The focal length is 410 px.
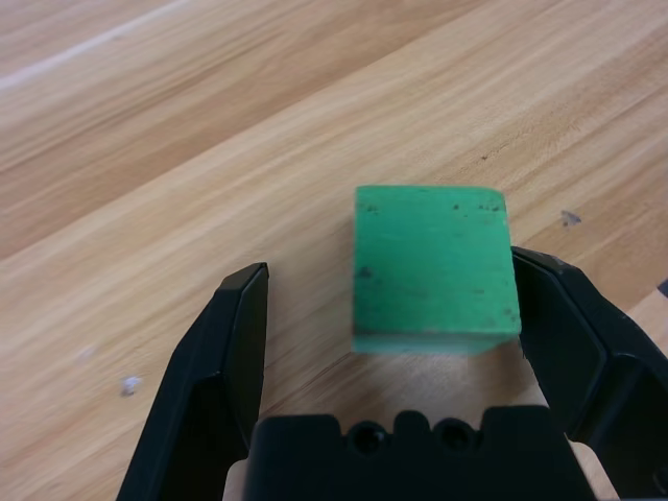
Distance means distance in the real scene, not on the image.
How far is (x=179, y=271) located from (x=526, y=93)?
6.20 inches

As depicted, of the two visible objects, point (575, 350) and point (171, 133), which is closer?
point (575, 350)

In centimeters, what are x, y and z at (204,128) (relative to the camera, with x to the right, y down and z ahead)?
(-5.3, -5.1, 16.7)

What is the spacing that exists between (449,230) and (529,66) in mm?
117

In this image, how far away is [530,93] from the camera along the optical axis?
0.571ft

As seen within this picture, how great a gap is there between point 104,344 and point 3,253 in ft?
0.175

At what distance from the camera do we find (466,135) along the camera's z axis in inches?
6.54

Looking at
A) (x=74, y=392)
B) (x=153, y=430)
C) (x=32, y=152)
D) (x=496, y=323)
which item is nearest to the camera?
(x=153, y=430)

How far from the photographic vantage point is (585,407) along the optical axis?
0.276ft

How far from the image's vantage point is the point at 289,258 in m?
0.146

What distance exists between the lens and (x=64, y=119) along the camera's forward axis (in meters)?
0.168

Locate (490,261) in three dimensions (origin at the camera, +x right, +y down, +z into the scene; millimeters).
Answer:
(40, 2, 106)

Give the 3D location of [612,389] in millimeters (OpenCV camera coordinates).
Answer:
(54, 27, 80)

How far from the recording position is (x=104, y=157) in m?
0.162

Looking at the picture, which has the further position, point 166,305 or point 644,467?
point 166,305

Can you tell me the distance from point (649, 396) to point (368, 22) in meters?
0.182

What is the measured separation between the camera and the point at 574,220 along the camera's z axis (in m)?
0.151

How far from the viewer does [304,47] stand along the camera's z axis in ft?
0.606

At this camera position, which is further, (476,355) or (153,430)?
(476,355)

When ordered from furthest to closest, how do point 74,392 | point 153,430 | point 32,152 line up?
point 32,152 > point 74,392 > point 153,430

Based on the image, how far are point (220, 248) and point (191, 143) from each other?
0.159 feet

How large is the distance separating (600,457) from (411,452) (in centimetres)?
5.3

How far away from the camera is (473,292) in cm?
10.3
